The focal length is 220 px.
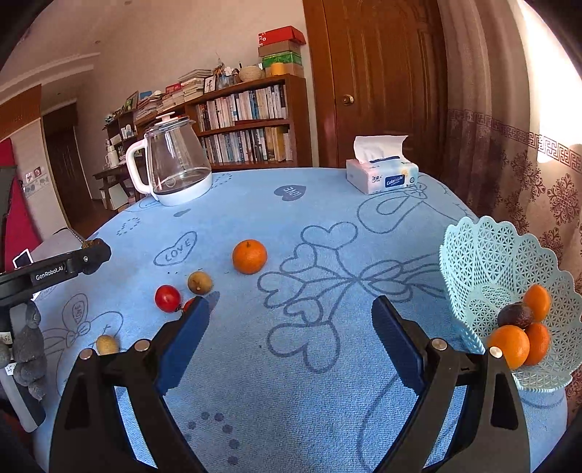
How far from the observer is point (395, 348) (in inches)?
3.13

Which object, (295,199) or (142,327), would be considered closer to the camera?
(142,327)

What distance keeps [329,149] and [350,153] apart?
0.136m

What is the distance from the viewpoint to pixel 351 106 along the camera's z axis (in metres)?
1.122

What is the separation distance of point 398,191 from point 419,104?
39.77 inches

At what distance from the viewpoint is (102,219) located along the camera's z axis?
2.426 meters

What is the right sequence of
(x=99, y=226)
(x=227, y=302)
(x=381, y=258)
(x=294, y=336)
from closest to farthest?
(x=294, y=336) < (x=227, y=302) < (x=381, y=258) < (x=99, y=226)

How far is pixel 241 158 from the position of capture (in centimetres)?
143.0

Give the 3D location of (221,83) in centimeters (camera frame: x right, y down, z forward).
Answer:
(-43.4, -99.9, 114.9)

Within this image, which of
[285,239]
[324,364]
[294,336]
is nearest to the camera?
[324,364]

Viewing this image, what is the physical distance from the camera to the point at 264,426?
114mm

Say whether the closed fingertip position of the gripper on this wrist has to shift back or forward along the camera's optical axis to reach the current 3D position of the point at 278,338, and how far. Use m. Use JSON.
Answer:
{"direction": "forward", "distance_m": 0.049}

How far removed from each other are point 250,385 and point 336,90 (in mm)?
1414

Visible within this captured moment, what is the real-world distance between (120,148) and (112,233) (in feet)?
8.298

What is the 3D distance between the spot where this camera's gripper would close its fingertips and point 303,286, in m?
0.099

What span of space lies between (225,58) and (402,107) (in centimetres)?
118.0

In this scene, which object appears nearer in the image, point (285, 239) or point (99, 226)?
point (285, 239)

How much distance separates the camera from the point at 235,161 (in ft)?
4.809

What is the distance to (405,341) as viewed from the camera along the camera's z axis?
7.2 cm

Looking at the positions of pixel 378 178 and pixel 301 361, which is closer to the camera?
pixel 301 361

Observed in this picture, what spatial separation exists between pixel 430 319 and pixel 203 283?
230 millimetres

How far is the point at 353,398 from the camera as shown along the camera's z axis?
0.124m

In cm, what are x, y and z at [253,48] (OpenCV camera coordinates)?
(-22.3, -120.8, 102.6)

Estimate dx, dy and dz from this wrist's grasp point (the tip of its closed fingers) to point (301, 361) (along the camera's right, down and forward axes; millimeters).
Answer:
(9, 61, 28)

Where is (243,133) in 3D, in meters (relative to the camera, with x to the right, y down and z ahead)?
(-0.294, -0.679, 1.321)

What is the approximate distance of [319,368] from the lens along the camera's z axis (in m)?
0.150

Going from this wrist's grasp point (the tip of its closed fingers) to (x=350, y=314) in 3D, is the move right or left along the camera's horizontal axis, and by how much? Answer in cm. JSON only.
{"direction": "right", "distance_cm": 5.5}
